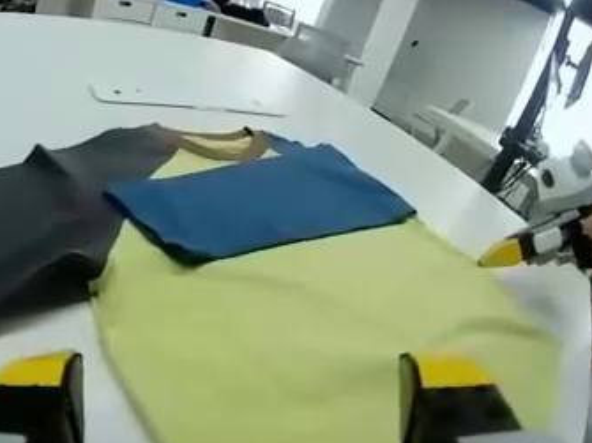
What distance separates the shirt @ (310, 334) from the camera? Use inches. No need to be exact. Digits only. 8
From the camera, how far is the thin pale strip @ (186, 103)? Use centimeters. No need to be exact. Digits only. 46
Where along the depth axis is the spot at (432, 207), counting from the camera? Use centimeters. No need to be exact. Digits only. 49
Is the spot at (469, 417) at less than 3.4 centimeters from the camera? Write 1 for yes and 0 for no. 0
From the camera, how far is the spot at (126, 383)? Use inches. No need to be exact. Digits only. 5
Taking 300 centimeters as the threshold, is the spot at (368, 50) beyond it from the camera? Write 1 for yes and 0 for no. 1
